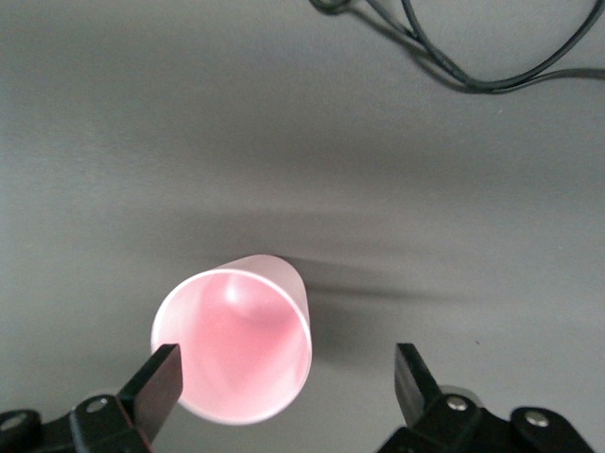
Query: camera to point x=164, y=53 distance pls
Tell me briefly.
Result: The camera is 23.8 cm from point x=164, y=53.
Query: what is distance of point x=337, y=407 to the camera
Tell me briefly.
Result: 25.8 cm from the camera.
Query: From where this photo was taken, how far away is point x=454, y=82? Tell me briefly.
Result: It's roughly 22.7 cm from the lens.
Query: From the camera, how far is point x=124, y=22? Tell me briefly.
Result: It's about 23.8 cm away.
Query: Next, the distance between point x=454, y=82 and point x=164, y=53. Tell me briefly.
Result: Roughly 18.7 cm in a straight line.
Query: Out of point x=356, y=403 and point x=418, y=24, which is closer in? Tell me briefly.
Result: Point x=418, y=24, I think.
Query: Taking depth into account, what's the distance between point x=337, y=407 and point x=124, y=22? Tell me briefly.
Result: They're about 29.9 cm apart.
